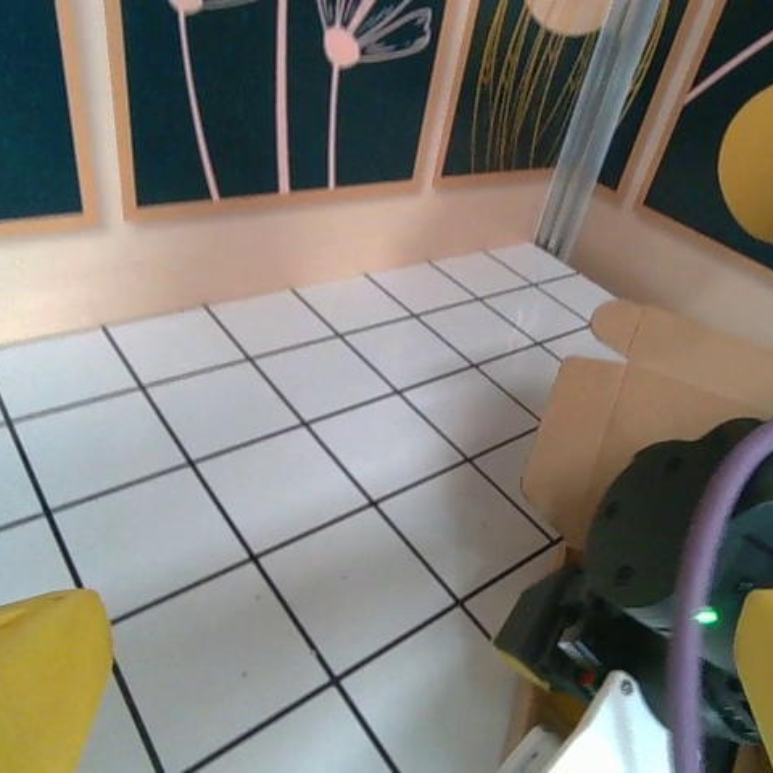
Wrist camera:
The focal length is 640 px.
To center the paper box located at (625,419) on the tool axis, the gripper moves 6.0 inches to the right and 6.1 inches down.
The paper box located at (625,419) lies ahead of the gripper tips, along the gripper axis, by 13.4 inches.
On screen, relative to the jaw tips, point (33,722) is lower.
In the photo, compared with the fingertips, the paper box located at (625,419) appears higher.
